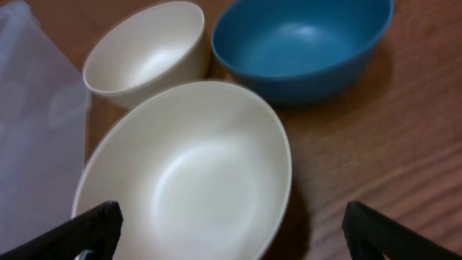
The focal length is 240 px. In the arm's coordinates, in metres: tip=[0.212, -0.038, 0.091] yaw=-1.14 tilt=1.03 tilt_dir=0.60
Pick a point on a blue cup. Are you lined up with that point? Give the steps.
Blue cup: at (292, 45)
Going straight down, the gripper lands at: (267, 246)
Error right in the picture ~ 0.049 m
Error up in the picture ~ 0.216 m
Picture right, in the arm's axes = (cos(yaw), sin(yaw)) = (cos(-1.14), sin(-1.14)) = (0.418, -0.909)
Picture up, in the arm's axes = (-sin(yaw), cos(yaw)) = (0.909, 0.418)
Move = error right * picture right + error up * picture up = 0.049 * (0.418, -0.909) + 0.216 * (0.909, 0.418) = (0.217, 0.046) m
New position = tip + move = (0.212, -0.038) + (0.217, 0.046) = (0.429, 0.008) m
Distance to move = sqrt(0.217**2 + 0.046**2) = 0.222 m
Lined up (within 0.02 m)? 0.222 >= 0.02, so no
